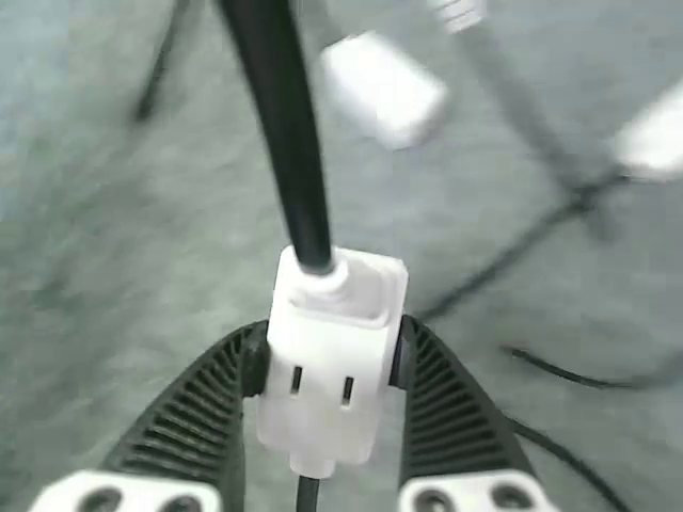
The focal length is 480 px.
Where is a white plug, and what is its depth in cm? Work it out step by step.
Pixel: (335, 322)
Opposite edges: (271, 354), (390, 373)
Apparent size = √((390 - 271)² + (373 - 354)²) = 121 px
Actual size ≈ 3.0 cm
Distance = focal length · actual size / apparent size = 480 · 3.0 / 121 = 11.9 cm
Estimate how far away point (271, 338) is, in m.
0.12
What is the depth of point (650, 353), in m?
0.23
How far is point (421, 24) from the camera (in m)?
0.24
